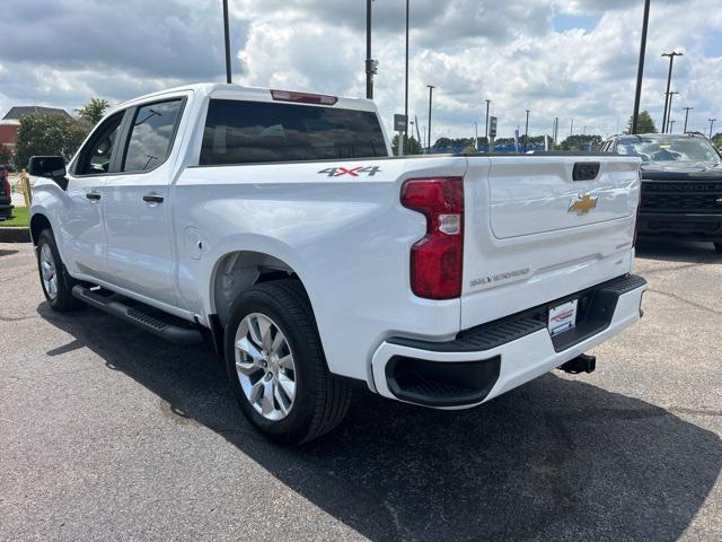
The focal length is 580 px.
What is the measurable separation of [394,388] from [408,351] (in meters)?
0.20

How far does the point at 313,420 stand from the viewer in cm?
285

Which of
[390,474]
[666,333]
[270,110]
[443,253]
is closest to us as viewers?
[443,253]

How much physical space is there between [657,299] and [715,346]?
1.55m

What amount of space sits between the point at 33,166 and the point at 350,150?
9.63 ft

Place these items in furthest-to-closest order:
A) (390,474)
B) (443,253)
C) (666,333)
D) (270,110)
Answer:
(666,333) > (270,110) > (390,474) > (443,253)

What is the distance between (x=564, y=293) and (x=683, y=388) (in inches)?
65.6

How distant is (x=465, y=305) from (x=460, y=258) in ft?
0.66

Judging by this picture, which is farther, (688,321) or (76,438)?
(688,321)

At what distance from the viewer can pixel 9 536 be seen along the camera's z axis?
248 cm

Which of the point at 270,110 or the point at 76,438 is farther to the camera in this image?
the point at 270,110

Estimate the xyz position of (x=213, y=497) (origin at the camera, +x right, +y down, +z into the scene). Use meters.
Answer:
(-0.70, 1.07, 2.73)

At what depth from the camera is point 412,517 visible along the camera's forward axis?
2555mm

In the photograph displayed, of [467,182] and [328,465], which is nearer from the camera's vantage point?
[467,182]

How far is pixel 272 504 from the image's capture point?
8.77 feet

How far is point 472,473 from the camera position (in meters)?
2.90

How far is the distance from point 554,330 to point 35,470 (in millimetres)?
2757

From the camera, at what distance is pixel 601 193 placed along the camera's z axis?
3047 millimetres

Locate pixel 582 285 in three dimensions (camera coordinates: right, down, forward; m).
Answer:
(1.18, 0.08, 3.07)

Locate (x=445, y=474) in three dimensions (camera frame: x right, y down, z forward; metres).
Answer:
(0.42, 1.02, 2.89)

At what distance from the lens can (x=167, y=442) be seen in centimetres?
326

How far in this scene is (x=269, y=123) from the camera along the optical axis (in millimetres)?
4078

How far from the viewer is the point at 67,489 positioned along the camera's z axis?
2.81 m
